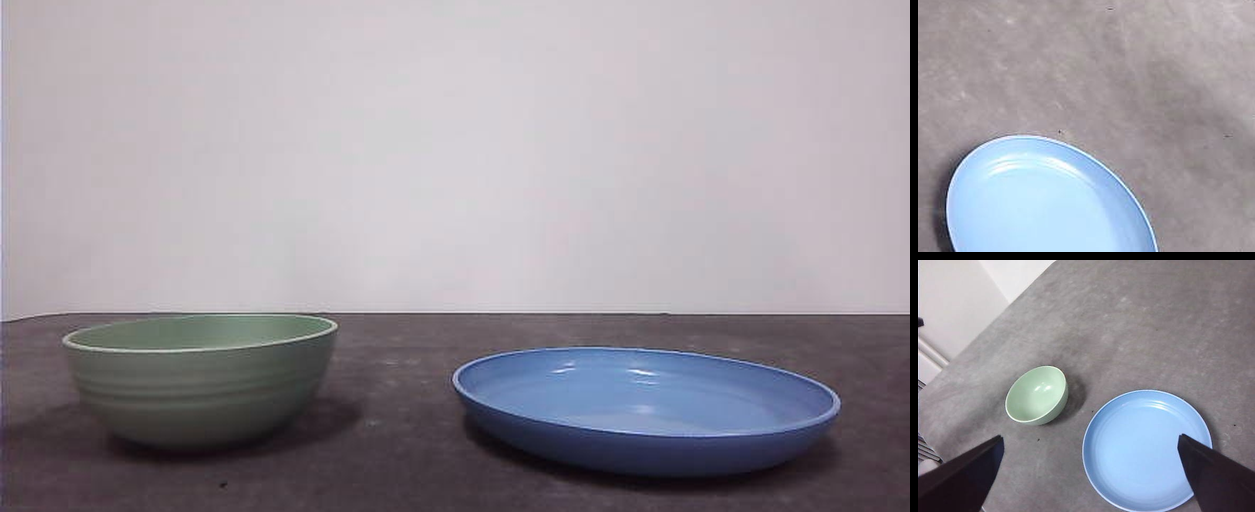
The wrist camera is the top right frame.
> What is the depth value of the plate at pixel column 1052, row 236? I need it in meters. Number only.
0.49
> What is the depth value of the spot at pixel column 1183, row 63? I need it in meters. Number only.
0.81
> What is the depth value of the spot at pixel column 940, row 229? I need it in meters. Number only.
0.45
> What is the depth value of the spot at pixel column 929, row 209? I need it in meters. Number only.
0.46
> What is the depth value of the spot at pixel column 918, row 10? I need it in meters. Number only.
0.62
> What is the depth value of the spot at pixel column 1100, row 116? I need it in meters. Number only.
0.65
